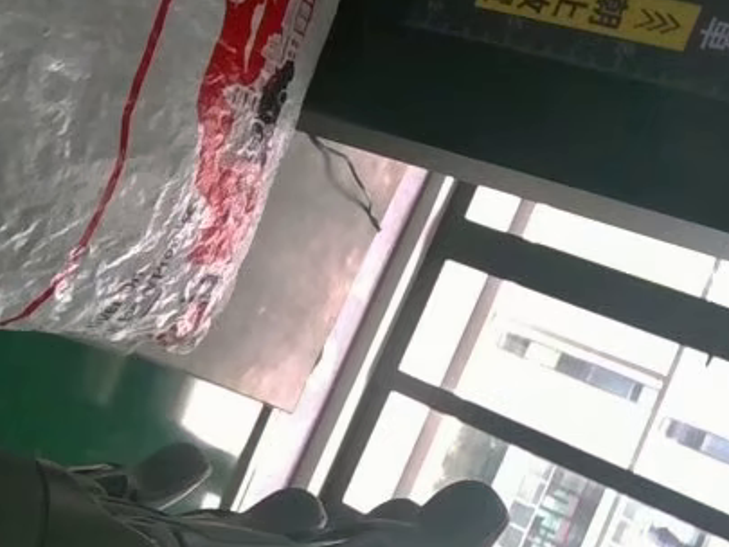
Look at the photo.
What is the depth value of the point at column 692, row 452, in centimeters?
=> 285.6 cm
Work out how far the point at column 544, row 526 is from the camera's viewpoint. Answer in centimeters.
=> 286.3 cm
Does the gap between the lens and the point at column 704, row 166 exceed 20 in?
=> no
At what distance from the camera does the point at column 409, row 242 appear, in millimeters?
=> 3029 mm
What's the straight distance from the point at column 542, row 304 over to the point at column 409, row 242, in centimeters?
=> 58.2 cm
